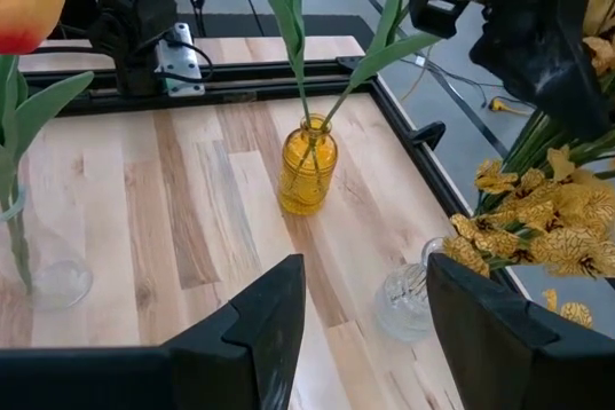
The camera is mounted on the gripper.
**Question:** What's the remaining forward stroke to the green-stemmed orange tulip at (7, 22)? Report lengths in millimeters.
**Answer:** 66

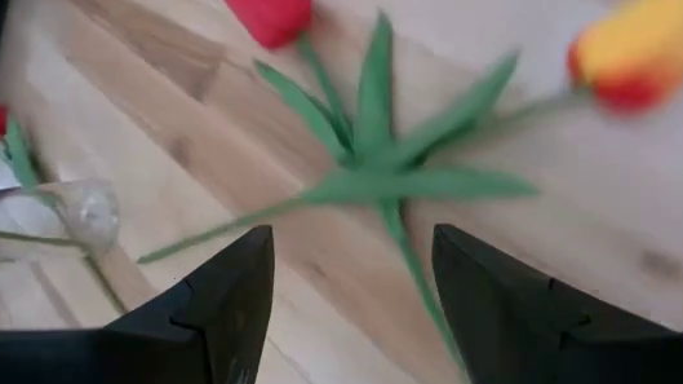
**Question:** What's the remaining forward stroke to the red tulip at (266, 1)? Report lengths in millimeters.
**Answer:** 118

